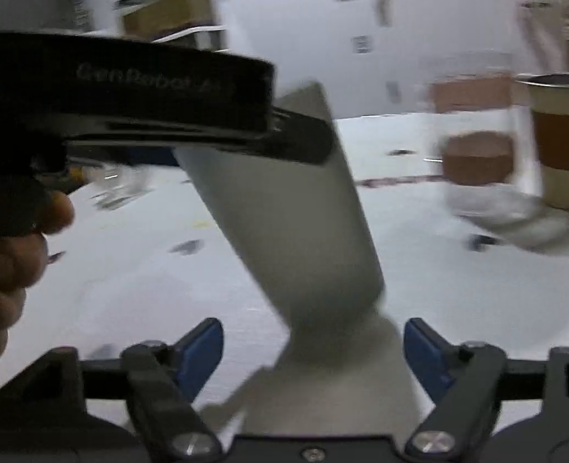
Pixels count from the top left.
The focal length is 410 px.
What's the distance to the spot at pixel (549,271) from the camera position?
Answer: 220 millimetres
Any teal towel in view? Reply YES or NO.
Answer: NO
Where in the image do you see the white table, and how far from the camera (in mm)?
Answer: (557,315), 186 millimetres
